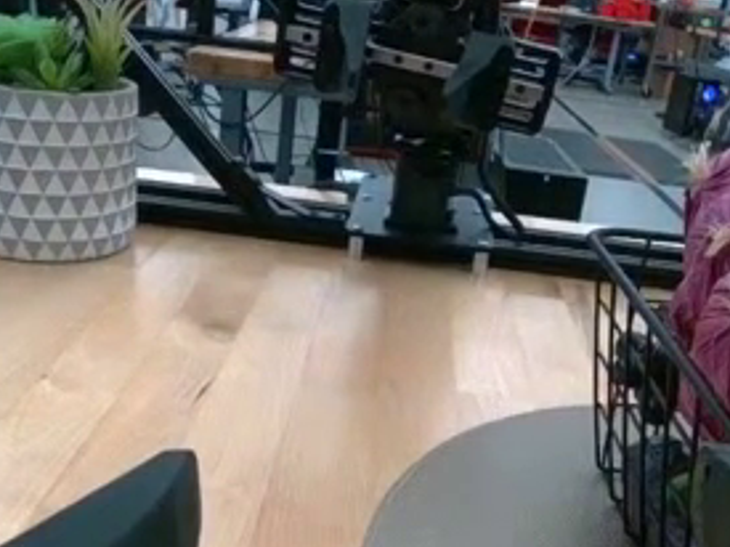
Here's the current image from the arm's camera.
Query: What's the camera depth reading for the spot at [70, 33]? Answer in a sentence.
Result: That's 658 mm.
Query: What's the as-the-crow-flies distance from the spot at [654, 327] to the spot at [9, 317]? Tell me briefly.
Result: Roughly 416 mm in a straight line.
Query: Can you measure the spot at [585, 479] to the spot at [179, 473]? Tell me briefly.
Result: Around 377 mm, point to point.
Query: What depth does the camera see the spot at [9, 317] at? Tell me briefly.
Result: Approximately 556 mm.
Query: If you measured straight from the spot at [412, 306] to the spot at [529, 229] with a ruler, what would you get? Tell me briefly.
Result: Somewhere around 211 mm.
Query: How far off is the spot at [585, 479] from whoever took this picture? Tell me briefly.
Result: Depth: 437 mm.
